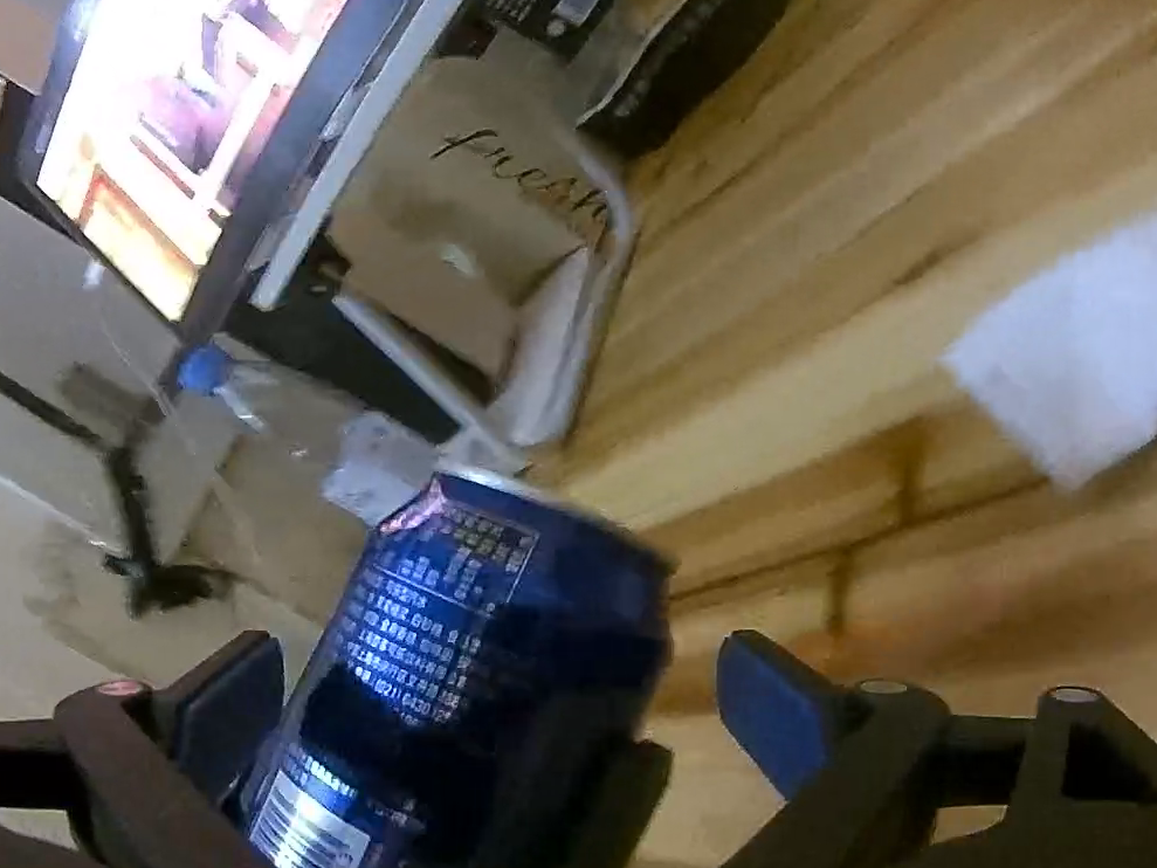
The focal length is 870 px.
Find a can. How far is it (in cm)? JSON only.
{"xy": [491, 648], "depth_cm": 11.8}
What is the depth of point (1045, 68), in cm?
28.2
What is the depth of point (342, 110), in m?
0.357
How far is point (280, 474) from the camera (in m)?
0.735
